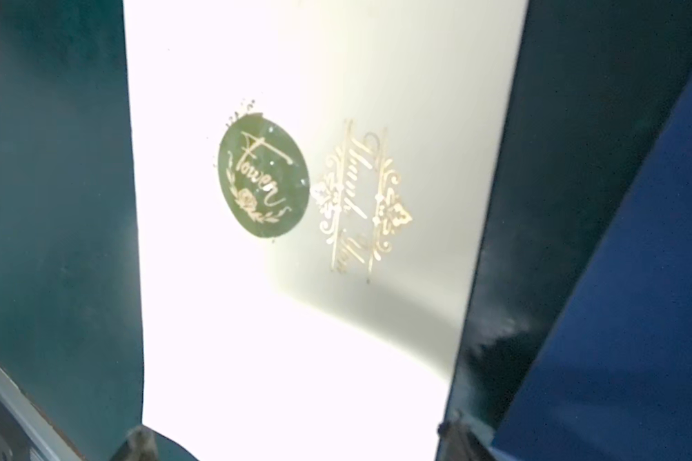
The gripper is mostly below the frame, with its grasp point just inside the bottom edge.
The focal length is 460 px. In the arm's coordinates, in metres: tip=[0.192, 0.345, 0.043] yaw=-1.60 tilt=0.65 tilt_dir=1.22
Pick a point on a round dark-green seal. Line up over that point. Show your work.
Round dark-green seal: at (261, 162)
Going straight down, the gripper lands at: (362, 380)
Gap right in the image ≈ -0.030 m
Gap up in the image ≈ 0.049 m
Image right, in the arm's axes = (cos(yaw), sin(yaw)) = (cos(-1.60), sin(-1.60)) = (-0.029, -1.000)
Image up, in the arm's axes = (-sin(yaw), cos(yaw)) = (1.000, -0.029)
Move = gap right × image right + gap up × image up = -0.030 × (-0.029, -1.000) + 0.049 × (1.000, -0.029) = (0.050, 0.029) m
New position = tip + move = (0.192, 0.345) + (0.050, 0.029) = (0.242, 0.374) m
Distance to move = √(0.050² + 0.029²) = 0.058 m
Lined up before moving (within 0.02 m)? 0.058 ≥ 0.02, so no
